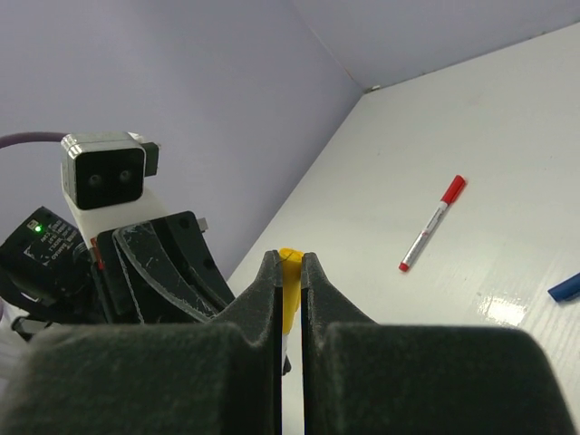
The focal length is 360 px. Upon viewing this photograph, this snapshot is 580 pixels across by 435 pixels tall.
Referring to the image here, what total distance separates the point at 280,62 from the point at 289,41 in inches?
2.24

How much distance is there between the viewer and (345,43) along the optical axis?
82.9 centimetres

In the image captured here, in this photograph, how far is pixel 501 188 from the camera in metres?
0.397

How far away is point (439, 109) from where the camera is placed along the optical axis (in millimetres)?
599

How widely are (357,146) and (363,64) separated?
254 millimetres

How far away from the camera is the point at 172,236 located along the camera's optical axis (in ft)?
0.728

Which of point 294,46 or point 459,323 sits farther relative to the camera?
point 294,46

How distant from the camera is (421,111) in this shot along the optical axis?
25.03 inches

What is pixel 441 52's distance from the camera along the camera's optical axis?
2.270 feet

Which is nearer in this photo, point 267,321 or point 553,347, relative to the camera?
point 267,321

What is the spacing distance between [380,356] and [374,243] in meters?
0.476

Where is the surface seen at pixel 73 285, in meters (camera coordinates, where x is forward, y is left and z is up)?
(0.255, 0.161, -0.045)

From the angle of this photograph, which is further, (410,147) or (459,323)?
(410,147)

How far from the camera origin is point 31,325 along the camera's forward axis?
30.0 centimetres

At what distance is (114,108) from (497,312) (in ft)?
2.330

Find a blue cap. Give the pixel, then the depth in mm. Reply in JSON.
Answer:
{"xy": [566, 287], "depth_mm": 276}

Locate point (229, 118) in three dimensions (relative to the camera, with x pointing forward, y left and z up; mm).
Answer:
(783, 146, 229)

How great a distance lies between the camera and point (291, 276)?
12.4cm
